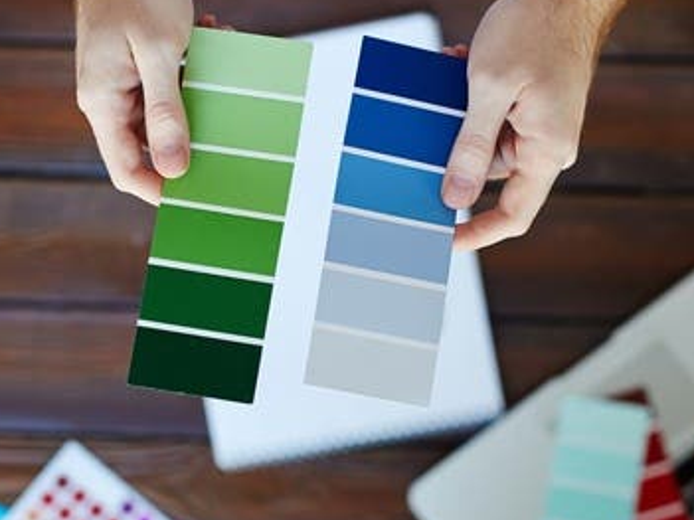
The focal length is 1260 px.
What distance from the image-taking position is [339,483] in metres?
1.31

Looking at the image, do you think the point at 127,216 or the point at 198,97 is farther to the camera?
the point at 127,216

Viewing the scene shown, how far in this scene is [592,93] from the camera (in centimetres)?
134

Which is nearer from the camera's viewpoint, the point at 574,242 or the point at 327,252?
the point at 327,252

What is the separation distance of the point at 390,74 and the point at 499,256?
1.50 feet

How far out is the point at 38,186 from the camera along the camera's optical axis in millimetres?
1317

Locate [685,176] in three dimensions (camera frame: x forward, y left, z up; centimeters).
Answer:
(135, -36, 9)

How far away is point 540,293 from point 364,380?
1.47ft

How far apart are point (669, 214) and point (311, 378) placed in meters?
0.56

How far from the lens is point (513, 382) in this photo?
1.32m

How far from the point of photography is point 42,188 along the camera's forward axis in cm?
132

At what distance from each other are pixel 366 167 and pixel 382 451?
478 mm

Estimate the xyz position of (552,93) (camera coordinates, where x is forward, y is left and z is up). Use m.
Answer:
(0.90, -0.15, 0.12)

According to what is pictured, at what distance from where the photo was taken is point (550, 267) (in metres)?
1.33

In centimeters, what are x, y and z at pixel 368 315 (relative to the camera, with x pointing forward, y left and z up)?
(92, -2, -4)

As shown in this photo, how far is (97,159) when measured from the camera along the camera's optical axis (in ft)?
4.33

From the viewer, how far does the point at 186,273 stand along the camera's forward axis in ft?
2.98

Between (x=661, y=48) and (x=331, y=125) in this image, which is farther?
(x=661, y=48)

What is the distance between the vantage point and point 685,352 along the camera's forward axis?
1.33 meters

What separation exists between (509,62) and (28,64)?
62 cm

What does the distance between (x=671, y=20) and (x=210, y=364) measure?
2.30 feet
